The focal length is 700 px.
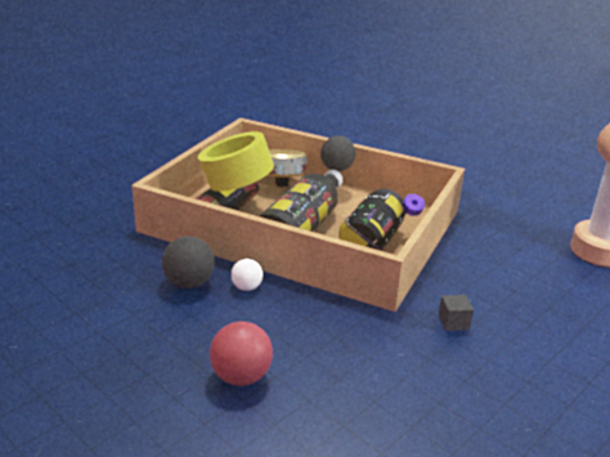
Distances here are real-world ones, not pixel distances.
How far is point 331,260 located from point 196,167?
1.091 ft

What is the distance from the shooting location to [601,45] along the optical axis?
2.025 meters

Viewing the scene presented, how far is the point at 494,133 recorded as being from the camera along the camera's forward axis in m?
1.405

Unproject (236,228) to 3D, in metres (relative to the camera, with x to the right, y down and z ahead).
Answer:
(-0.092, 0.000, 0.930)

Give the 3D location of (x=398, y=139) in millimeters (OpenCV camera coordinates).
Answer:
(182, -173, 1355)

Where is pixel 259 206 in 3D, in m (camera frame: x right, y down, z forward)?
(-0.072, -0.034, 1.092)

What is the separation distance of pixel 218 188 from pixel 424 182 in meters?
0.330

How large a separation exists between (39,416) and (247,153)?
44.4 cm

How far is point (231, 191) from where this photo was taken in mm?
1031

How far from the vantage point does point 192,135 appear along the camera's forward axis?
1.329m

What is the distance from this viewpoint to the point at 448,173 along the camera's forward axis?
1078mm

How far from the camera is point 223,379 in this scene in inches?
28.78

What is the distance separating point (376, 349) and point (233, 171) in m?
0.333

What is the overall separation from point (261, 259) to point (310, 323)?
5.19 inches

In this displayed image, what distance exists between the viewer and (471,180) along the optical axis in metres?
1.210

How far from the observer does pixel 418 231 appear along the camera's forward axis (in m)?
0.903

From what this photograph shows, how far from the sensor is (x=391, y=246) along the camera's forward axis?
1.005m

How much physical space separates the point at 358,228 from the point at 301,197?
9.6 cm
